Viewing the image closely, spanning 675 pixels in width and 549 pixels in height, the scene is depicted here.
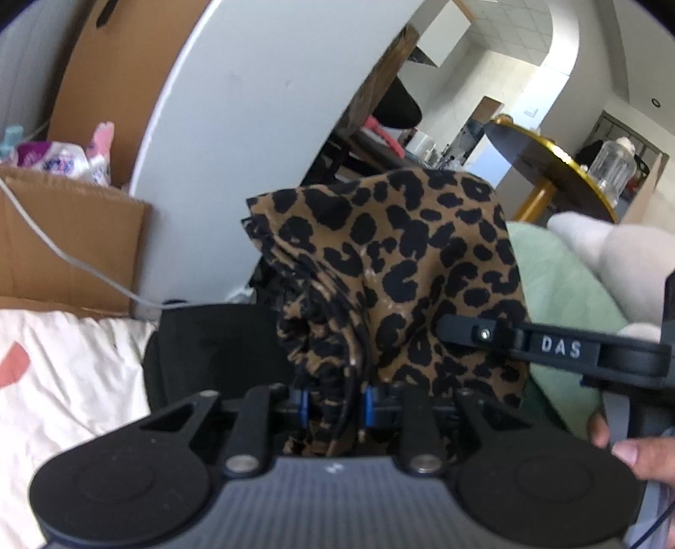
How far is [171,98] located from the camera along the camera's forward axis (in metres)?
0.27

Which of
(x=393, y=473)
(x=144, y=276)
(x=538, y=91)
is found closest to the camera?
(x=393, y=473)

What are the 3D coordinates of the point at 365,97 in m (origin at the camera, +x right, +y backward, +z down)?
(0.054, -0.465, -0.353)

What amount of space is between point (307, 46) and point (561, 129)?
211.1 cm

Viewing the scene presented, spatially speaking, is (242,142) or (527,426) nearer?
(527,426)

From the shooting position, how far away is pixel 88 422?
0.27 m

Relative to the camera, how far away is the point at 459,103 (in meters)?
2.41

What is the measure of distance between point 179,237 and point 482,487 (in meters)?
0.45

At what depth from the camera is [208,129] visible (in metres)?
0.32

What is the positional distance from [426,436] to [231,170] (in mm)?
405

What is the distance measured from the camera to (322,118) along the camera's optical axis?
384 mm

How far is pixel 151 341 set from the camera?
1.276ft

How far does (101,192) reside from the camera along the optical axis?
289mm

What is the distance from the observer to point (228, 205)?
0.41m

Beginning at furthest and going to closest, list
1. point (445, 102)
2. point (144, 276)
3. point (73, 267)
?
point (445, 102) → point (144, 276) → point (73, 267)

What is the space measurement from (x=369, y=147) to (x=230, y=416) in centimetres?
61.7

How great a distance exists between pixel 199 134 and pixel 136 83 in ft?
1.06

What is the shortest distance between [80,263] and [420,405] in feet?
1.47

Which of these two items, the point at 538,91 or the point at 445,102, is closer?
the point at 538,91

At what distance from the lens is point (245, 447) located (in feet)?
0.21

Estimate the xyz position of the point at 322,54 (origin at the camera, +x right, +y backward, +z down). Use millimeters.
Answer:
(-15, -311, -314)

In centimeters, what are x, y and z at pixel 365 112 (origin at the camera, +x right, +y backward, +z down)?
(5.7, -49.6, -34.0)

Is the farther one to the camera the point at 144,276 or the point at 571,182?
the point at 571,182
